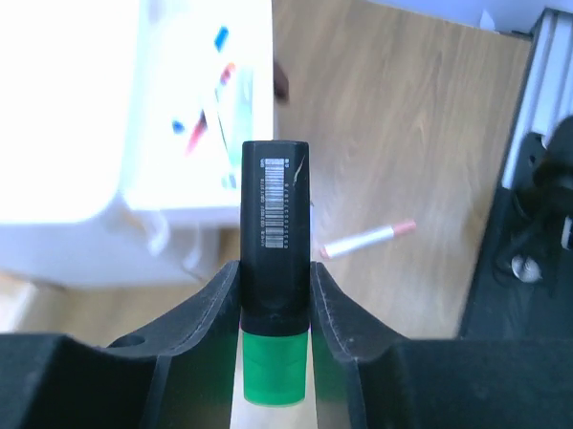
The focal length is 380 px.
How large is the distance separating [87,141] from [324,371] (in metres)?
0.25

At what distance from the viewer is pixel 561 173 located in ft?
1.17

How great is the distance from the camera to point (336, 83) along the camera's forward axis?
1.792 ft

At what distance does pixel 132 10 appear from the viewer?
28.8 centimetres

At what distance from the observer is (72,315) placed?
18.26 inches

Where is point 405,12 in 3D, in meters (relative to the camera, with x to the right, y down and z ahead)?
(0.185, -0.314, 0.582)

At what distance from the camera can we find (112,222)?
0.834 feet

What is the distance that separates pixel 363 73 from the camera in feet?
1.80

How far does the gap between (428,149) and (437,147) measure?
0.53 inches

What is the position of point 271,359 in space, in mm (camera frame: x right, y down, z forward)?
(-5, 52, 133)

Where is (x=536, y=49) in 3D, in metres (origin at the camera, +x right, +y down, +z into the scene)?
(0.362, -0.240, 0.536)

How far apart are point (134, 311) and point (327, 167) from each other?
30.7 cm

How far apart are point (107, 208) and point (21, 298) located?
10.90 inches

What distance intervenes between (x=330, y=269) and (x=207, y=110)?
236 mm

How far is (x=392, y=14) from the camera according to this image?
22.88 inches

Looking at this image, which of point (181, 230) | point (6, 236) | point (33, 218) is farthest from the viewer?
point (181, 230)

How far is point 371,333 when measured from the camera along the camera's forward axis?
0.08 meters

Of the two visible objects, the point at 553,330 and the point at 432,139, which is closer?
the point at 553,330

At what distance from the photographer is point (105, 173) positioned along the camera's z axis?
0.24 meters

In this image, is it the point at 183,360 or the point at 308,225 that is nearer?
the point at 183,360

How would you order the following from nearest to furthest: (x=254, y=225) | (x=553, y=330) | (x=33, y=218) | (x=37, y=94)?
(x=254, y=225), (x=33, y=218), (x=37, y=94), (x=553, y=330)

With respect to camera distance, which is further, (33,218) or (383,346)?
(33,218)

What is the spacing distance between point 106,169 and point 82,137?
0.04m
